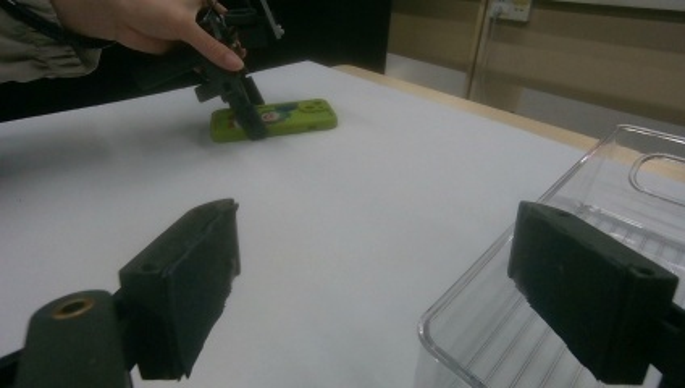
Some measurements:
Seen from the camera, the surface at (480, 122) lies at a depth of forty-five centimetres.
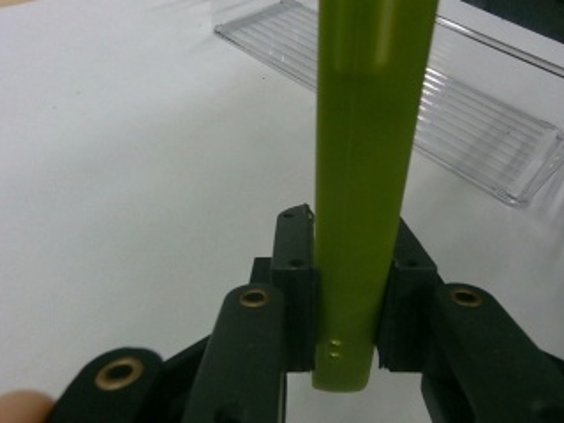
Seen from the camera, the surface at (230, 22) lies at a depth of thirty-one centimetres.
